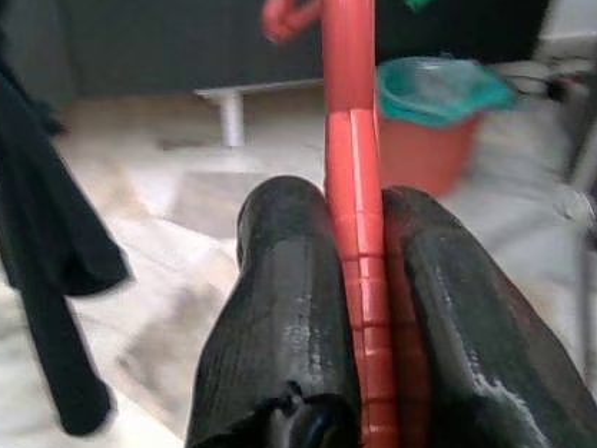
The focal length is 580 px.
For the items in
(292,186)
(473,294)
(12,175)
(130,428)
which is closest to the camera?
(473,294)

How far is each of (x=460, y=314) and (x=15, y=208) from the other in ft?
1.68

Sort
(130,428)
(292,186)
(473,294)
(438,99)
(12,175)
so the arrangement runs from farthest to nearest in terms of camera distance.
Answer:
(438,99) > (130,428) > (12,175) > (292,186) > (473,294)

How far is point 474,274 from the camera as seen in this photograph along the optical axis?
0.226 feet

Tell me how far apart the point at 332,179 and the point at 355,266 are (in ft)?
0.05

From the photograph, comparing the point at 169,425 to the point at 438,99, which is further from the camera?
the point at 438,99

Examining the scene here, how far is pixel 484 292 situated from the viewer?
6.6cm

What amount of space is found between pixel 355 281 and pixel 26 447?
0.96m

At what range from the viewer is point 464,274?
69 mm

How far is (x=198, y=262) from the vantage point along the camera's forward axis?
3.791 ft

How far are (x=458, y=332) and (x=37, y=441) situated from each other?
975 millimetres

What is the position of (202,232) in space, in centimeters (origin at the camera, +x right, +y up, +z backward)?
(-20.4, -1.9, -121.9)

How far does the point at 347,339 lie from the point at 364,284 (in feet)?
0.07

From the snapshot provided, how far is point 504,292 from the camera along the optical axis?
68 mm

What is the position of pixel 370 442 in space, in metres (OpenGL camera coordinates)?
(0.009, -0.028, -0.075)

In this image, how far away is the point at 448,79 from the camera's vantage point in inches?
45.63

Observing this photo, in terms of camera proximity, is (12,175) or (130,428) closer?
(12,175)

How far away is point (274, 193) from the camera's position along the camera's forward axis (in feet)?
0.29

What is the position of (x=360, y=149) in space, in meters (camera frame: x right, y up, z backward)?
(0.010, 0.012, -0.095)

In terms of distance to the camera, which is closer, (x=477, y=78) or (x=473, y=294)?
(x=473, y=294)

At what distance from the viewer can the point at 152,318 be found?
1.05 metres

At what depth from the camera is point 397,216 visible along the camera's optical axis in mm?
86
